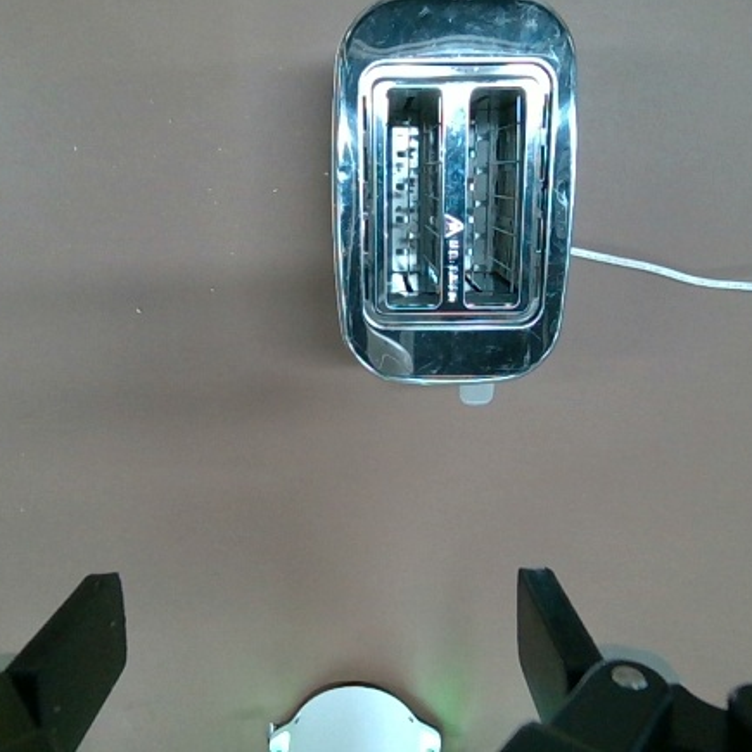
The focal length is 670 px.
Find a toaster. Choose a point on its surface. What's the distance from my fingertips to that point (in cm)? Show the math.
Where the fingertips would meet: pixel (321, 583), depth ≈ 16.4 cm
Toaster: pixel (457, 182), depth ≈ 41.8 cm
Ahead = object depth − fingertip depth = 41.8 − 16.4 = 25.4 cm
Right of the fingertips ≈ 6.8 cm
Down from the fingertips ≈ -15.8 cm
Straight-line distance = √(ahead² + right² + down²) = √(25.4² + 6.8² + (-15.8)²) = 30.7 cm
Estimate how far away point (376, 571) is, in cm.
68.2
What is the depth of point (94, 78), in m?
0.574
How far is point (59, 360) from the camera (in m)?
0.634
